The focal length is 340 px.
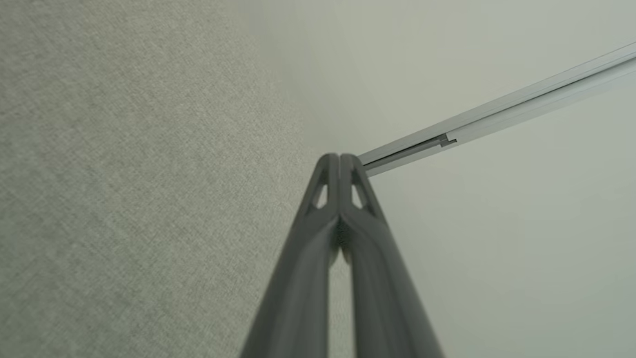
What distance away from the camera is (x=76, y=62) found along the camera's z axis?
0.605 feet

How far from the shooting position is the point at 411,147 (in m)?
0.749

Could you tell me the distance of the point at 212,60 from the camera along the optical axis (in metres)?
0.287

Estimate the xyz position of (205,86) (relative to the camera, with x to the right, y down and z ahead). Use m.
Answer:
(-0.088, -0.073, 0.266)

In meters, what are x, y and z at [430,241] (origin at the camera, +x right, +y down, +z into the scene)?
(0.266, 0.147, 0.800)

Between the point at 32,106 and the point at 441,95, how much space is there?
0.652 m

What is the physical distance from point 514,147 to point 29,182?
728 mm

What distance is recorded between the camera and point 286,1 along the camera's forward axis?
2.073 feet

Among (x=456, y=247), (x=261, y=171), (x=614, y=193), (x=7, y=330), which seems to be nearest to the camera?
(x=7, y=330)

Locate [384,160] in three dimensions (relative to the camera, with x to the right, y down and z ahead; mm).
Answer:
(156, -43, 780)

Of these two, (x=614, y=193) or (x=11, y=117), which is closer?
(x=11, y=117)

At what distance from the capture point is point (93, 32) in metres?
0.198

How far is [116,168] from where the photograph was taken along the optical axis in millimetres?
185

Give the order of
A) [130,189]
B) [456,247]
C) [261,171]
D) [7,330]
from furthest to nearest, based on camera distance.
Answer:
[456,247] > [261,171] > [130,189] > [7,330]

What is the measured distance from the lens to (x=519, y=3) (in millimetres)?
536

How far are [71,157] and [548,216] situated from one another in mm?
762

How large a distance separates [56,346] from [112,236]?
0.159 ft

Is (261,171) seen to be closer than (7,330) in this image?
No

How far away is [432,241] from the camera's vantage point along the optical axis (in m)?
0.801

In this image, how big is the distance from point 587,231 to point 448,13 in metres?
0.515

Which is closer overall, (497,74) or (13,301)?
(13,301)

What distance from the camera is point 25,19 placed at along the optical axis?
0.168 meters

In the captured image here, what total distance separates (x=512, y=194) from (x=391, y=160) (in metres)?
0.264
